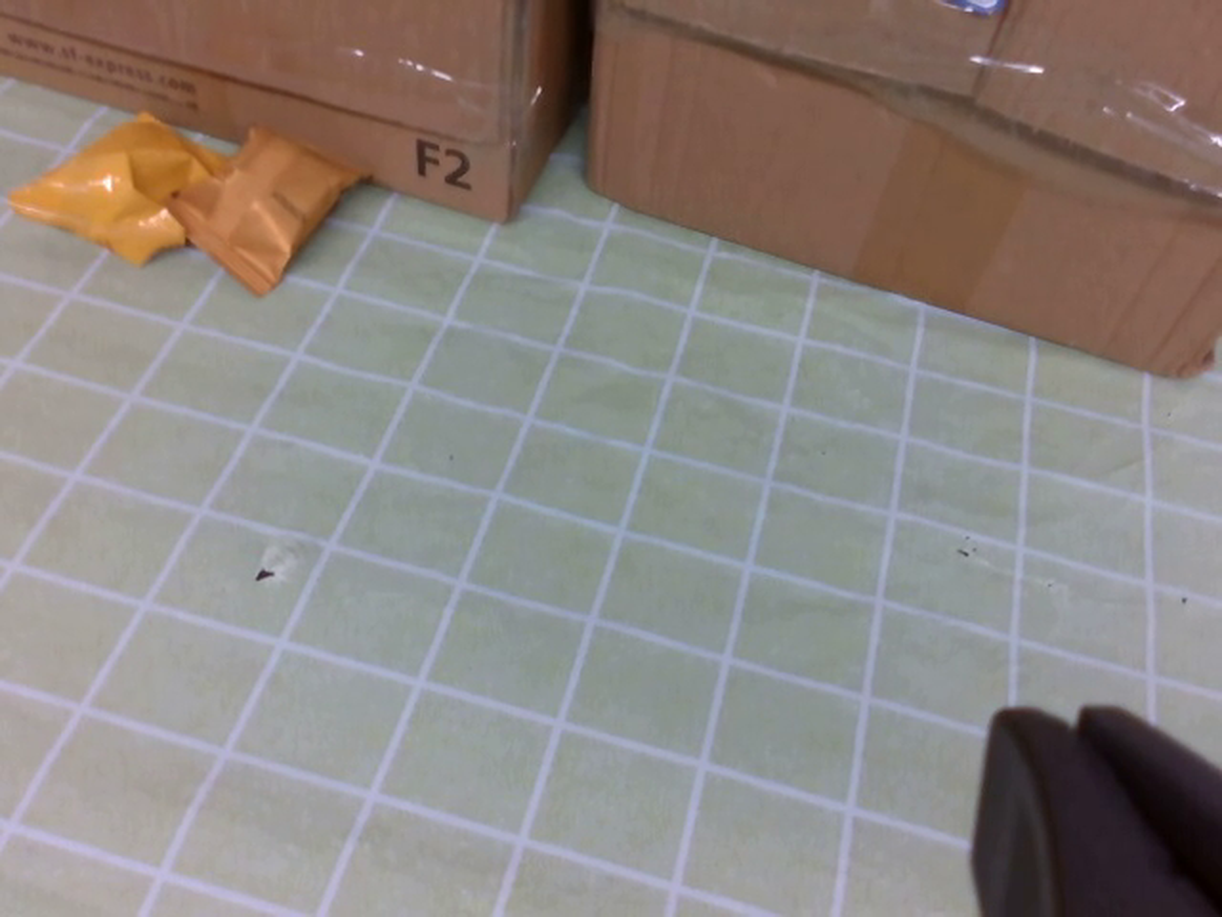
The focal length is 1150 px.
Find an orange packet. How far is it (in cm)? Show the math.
Pixel: (258, 201)
Opposite edges: (212, 256), (299, 145)
Apparent size = sqrt((299 - 212)^2 + (256 - 145)^2) = 141 px
True size ≈ 6.4 cm
Distance = focal length * true size / apparent size = 1150 * 6.4 / 141 = 52.2 cm
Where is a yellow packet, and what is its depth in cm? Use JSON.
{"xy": [105, 182], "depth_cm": 48.5}
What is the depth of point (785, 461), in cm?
46.1
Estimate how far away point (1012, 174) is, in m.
0.46
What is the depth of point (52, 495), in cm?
41.6
